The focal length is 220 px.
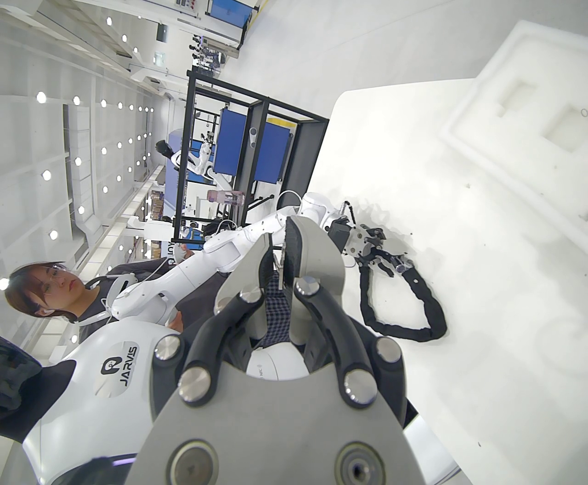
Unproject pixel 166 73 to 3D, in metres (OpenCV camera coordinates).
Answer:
(-3.246, -4.398, 5.762)

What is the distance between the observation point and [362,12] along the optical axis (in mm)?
1536

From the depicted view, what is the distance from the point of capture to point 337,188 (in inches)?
28.24

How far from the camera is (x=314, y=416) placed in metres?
0.052

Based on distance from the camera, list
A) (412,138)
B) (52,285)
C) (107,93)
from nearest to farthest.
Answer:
(412,138), (52,285), (107,93)

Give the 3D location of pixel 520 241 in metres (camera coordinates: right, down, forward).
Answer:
(0.356, 0.012, 0.299)

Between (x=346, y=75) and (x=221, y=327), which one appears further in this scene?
(x=346, y=75)

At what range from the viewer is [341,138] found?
2.342ft

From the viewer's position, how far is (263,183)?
2983mm

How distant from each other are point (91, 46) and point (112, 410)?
20.204ft

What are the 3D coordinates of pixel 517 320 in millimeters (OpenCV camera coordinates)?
(347, 128, 293)

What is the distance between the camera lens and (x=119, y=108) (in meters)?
5.414

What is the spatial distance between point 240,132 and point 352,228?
1.966m

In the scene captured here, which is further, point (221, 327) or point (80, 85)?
point (80, 85)

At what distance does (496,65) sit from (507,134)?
0.382 feet

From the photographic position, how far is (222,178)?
8.885 feet

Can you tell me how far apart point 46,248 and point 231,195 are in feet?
16.303

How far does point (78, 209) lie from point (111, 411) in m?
6.140

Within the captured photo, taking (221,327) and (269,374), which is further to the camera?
(269,374)

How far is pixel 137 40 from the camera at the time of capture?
5.338 m

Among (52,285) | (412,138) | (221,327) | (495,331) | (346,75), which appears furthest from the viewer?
(346,75)

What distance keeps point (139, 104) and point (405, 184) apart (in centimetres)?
773.8

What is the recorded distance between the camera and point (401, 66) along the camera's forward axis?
121.5 centimetres
